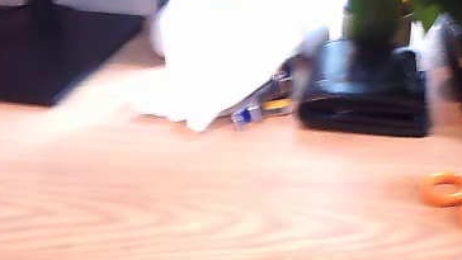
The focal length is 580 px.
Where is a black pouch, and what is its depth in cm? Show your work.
Pixel: (366, 85)
Opposite edges: (309, 83), (424, 91)
Apparent size = sqrt((424 - 309)^2 + (91 - 83)^2) = 115 px
Real size: about 8.2 cm
Depth = focal length * real size / apparent size = 580 * 8.2 / 115 = 41.4 cm
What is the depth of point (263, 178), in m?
0.357
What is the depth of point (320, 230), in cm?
31.6
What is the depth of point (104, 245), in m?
0.307
